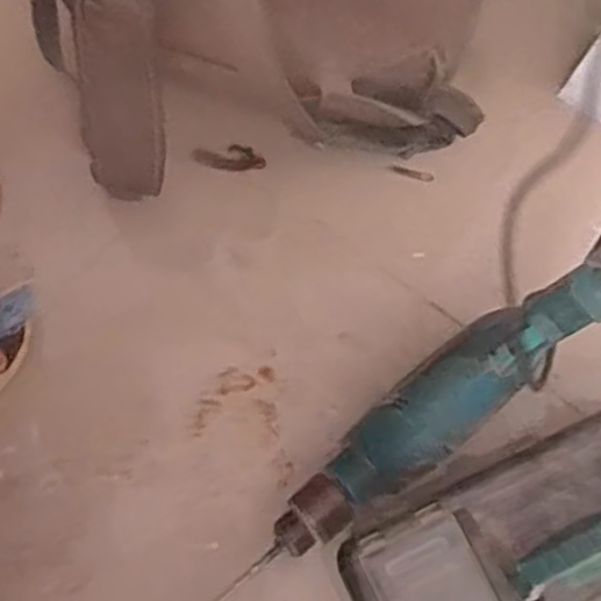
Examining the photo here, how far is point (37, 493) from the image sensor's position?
25.37 inches

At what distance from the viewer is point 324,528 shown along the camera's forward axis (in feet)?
1.98

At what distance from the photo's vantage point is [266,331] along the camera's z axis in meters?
0.68

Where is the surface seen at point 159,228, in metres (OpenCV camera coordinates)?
(-0.128, -0.066, 0.710)

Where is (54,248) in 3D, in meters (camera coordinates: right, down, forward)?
(-0.223, -0.047, 0.704)

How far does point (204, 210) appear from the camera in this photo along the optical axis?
712 mm

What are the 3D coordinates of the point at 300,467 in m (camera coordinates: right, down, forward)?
(-0.002, 0.129, 0.654)

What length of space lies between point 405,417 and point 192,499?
0.18 metres

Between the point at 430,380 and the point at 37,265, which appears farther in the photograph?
the point at 37,265

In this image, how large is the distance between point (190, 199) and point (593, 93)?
0.37 meters

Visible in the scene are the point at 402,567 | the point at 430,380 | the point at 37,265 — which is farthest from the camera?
the point at 37,265

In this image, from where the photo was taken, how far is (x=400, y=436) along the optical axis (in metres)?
0.59

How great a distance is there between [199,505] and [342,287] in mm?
210

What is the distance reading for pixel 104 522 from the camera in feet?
2.11

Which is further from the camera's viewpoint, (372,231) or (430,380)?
(372,231)

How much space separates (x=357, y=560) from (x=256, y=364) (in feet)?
0.61

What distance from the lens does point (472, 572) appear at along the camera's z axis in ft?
1.76

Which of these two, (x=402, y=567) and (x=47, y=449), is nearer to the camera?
(x=402, y=567)

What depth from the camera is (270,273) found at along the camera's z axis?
0.69m

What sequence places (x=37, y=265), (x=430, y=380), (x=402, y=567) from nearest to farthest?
(x=402, y=567)
(x=430, y=380)
(x=37, y=265)

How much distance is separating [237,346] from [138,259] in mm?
121

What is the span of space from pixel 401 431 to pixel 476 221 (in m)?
0.22

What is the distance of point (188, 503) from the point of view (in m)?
0.65
